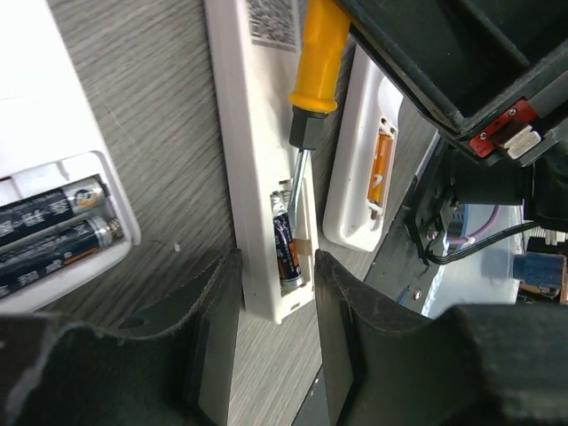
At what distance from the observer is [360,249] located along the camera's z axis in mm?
211

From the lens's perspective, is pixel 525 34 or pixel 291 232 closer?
pixel 525 34

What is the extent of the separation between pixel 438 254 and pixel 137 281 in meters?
0.30

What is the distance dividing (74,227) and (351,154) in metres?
0.14

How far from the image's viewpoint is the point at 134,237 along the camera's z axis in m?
0.11

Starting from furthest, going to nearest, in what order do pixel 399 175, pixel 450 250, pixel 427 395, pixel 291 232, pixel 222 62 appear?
pixel 450 250 > pixel 399 175 > pixel 291 232 > pixel 222 62 > pixel 427 395

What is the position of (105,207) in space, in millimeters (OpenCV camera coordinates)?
(-53, -2, 101)

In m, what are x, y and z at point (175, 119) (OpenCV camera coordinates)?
(-0.041, -0.036, 0.130)

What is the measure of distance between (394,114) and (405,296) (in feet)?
0.51

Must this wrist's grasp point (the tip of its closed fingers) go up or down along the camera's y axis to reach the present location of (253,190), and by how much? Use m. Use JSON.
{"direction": "up", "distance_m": 0.028}

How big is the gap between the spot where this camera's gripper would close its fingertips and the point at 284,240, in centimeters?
0.8

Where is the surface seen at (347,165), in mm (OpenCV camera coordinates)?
(35, -28, 197)

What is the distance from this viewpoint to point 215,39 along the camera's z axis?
135 millimetres

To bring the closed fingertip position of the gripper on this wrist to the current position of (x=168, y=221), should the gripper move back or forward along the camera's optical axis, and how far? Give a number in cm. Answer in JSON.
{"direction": "back", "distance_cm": 1.9}

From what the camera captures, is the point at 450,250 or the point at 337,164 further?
the point at 450,250

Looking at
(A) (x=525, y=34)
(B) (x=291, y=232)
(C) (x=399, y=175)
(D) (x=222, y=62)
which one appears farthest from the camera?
(C) (x=399, y=175)

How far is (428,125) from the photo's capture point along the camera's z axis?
323mm

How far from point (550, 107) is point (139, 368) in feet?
0.41

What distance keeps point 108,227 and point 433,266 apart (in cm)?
31.5

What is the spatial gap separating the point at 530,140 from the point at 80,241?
5.14 inches

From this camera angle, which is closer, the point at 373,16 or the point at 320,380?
the point at 373,16

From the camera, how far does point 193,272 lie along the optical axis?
0.14 meters

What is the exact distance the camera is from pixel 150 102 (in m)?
0.12

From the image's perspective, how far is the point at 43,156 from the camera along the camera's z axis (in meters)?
0.09

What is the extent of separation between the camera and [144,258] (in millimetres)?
124

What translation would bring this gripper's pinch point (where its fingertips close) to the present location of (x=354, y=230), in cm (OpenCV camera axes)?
(4.2, -1.0, 4.5)

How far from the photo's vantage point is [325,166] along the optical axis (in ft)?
0.67
